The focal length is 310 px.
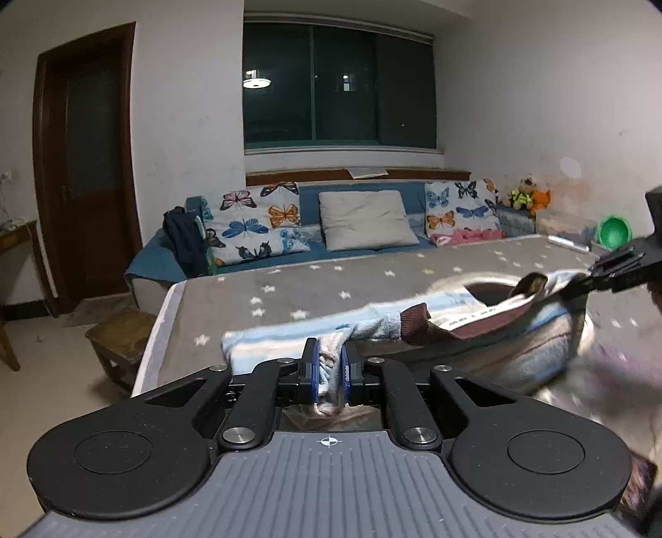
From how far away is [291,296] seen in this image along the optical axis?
0.54 meters

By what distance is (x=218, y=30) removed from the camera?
5.076 ft

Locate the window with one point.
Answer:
[340,86]

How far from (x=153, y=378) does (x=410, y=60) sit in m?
3.51

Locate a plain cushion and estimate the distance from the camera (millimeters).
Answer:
(365, 221), 1979 millimeters

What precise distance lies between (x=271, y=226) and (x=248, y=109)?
1.36 metres

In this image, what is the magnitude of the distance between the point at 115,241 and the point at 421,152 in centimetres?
297.7

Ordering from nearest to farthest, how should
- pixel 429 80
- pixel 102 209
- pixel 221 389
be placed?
1. pixel 221 389
2. pixel 102 209
3. pixel 429 80

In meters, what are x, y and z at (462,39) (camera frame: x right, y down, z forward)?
(1.311, -2.309, 2.214)

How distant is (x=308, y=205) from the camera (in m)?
1.98

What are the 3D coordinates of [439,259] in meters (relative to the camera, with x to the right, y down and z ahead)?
(0.261, -0.032, 0.708)

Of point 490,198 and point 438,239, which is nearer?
point 438,239

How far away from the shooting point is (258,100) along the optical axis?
94.48 inches

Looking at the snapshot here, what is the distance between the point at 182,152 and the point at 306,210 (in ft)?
3.09

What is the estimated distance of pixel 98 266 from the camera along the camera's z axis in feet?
6.55

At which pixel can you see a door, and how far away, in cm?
(87,166), 174.9 cm

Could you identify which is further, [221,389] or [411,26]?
[411,26]

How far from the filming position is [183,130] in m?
1.74

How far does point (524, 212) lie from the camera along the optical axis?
1989 mm

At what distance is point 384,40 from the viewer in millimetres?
2512
